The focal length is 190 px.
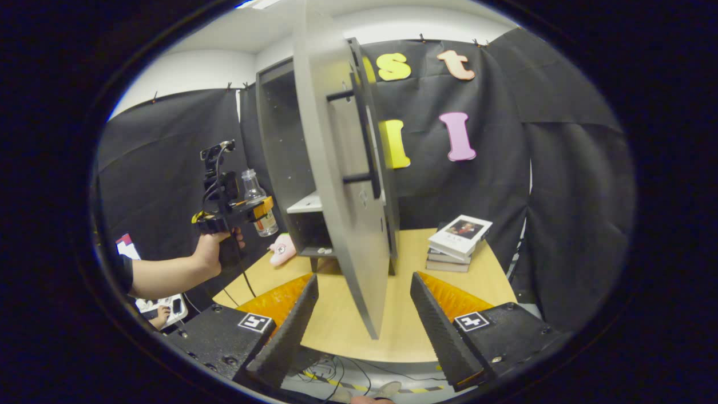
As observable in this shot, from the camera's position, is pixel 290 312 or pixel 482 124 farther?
pixel 482 124

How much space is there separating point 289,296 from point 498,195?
1052mm

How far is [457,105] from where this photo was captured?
754 millimetres

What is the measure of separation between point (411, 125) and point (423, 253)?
0.712 meters

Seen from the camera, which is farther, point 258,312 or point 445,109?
point 445,109

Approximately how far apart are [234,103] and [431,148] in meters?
1.464

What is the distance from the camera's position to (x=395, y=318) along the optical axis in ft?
1.418

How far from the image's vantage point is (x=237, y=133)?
1.079 metres

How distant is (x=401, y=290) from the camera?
1.774 ft

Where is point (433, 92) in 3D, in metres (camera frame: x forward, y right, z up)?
(0.780, 0.409, 0.689)

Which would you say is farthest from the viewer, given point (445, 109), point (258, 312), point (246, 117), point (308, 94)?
point (246, 117)

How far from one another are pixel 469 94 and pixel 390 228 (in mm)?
933

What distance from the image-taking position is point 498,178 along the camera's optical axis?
0.760 m

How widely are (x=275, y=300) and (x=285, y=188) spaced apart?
646 millimetres

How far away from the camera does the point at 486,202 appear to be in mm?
812

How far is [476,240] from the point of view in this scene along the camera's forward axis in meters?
0.517

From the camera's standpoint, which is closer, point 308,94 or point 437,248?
point 308,94

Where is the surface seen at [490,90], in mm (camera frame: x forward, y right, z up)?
(644, 736, 725)

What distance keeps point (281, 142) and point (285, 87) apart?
285mm

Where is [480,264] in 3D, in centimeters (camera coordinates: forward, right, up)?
(52.3, 43.9, -25.3)

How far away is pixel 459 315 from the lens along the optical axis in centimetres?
7.3

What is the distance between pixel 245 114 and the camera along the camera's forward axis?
3.506 feet

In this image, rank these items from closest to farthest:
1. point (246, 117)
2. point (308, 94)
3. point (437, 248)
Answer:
point (308, 94)
point (437, 248)
point (246, 117)
